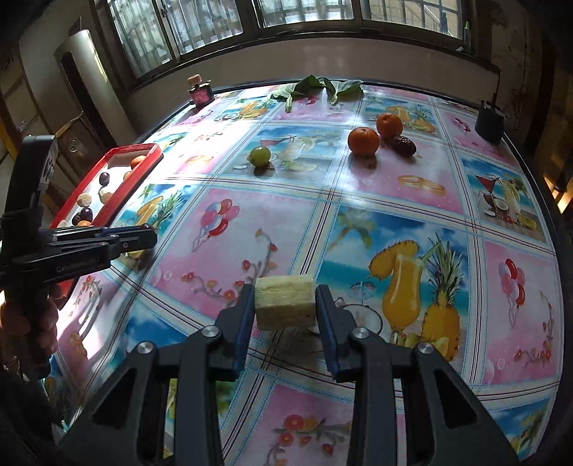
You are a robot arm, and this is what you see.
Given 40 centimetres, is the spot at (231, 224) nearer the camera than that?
Yep
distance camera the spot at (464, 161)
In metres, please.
About 0.202 metres
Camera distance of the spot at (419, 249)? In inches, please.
About 6.0 inches
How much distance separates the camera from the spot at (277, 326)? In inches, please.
About 4.6 inches
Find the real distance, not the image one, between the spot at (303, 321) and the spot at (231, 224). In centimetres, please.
About 12.0 centimetres
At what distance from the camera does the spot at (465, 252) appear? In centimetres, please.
About 14.0 centimetres
